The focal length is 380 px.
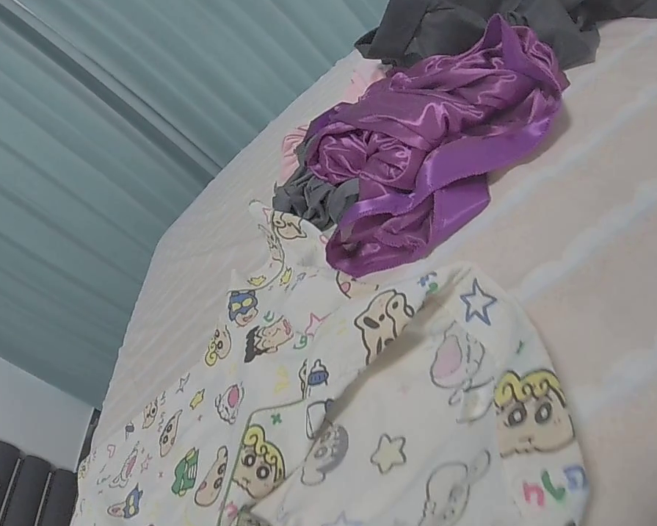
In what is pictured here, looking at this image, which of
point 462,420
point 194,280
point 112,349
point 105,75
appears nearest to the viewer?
point 462,420

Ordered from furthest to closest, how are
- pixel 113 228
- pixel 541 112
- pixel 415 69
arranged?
1. pixel 113 228
2. pixel 415 69
3. pixel 541 112

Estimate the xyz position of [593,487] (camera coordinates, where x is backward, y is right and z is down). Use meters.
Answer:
(-0.111, 0.104, 0.079)

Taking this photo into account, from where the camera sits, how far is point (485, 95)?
11.62 inches

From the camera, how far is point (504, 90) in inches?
11.54

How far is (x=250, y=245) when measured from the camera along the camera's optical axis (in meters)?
0.561

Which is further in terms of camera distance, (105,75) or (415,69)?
(105,75)

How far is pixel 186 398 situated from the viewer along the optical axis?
1.257 ft

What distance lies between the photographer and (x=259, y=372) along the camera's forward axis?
0.307 metres

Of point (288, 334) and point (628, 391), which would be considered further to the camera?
point (288, 334)

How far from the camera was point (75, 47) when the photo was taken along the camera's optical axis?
1.239 metres

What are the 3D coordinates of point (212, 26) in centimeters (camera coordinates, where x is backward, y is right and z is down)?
(-134.7, -41.8, -90.7)

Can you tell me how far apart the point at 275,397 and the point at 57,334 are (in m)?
2.078

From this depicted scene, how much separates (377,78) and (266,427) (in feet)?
1.357

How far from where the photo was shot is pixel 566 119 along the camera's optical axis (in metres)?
0.280

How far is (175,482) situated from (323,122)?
1.492ft

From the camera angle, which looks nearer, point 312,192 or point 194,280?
point 312,192

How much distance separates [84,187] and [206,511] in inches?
66.51

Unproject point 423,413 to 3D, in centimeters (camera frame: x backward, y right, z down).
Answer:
(-18.8, 5.1, 7.8)

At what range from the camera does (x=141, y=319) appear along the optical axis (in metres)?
0.817

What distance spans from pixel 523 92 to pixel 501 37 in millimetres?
67

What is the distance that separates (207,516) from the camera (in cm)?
22.9

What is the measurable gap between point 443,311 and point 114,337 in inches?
82.75
